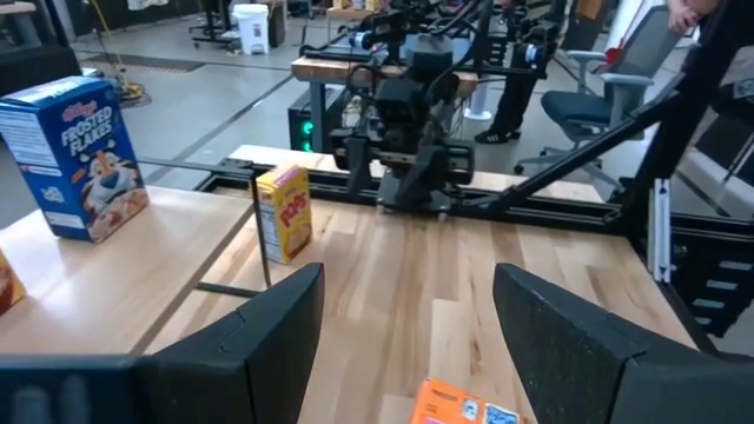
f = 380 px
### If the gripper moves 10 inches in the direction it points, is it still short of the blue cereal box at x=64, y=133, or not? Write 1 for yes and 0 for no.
0

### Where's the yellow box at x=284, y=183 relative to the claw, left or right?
left

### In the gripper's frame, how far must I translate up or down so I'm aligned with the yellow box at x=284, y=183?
down: 7.3 centimetres

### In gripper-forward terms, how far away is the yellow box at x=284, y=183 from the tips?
37.8 centimetres

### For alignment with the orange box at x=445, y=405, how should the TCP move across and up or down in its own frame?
right: 3.3 centimetres / down: 14.8 centimetres

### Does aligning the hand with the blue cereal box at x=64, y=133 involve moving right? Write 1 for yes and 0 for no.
0

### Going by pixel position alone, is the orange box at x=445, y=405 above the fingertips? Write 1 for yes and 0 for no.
0

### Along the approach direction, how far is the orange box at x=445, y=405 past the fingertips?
9.6 centimetres

